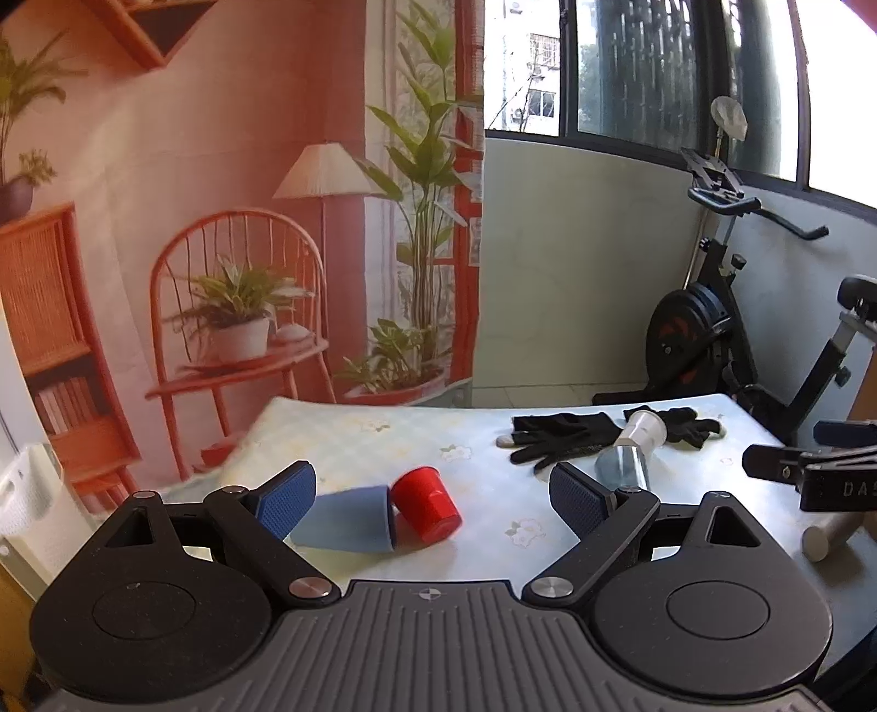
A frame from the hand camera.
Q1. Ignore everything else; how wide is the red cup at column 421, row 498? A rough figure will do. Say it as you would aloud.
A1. five centimetres

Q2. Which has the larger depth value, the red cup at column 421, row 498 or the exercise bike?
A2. the exercise bike

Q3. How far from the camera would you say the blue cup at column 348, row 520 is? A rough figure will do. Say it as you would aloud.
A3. thirty-eight centimetres

